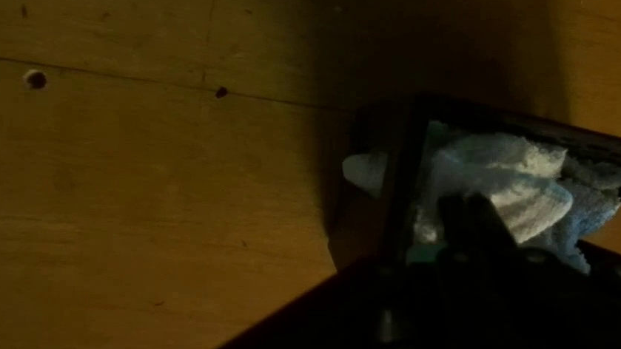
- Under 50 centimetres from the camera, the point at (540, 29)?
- yes
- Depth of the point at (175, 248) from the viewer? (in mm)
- 300 millimetres
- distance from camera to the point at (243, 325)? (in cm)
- 30.6 centimetres
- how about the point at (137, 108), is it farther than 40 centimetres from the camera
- no
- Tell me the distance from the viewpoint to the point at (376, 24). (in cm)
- 29.3 centimetres
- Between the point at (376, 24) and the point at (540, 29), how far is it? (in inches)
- 3.8 inches
